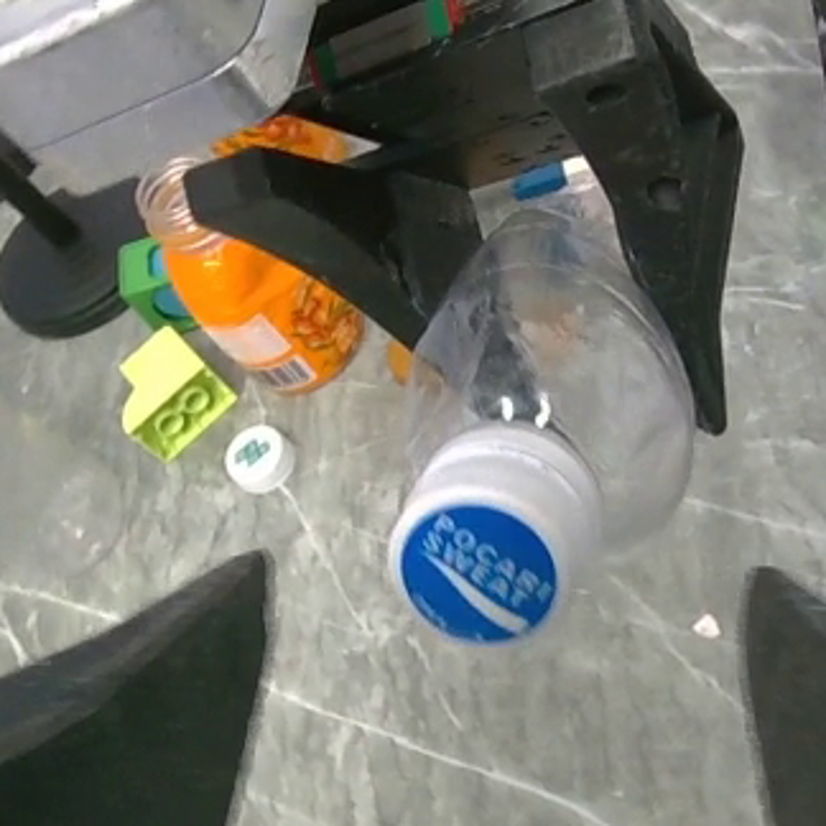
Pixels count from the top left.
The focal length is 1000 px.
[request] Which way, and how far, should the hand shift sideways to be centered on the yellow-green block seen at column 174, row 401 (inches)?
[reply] 6.9 in left, more or less.
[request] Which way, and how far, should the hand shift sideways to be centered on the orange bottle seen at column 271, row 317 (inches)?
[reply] 4.6 in left, more or less.
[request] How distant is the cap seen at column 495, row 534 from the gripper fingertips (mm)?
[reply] It's 9 mm.
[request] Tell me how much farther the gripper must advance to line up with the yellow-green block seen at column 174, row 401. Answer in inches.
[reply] Around 9.5 in forward.
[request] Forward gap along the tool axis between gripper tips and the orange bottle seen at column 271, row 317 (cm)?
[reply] The orange bottle seen at column 271, row 317: 24.4 cm.
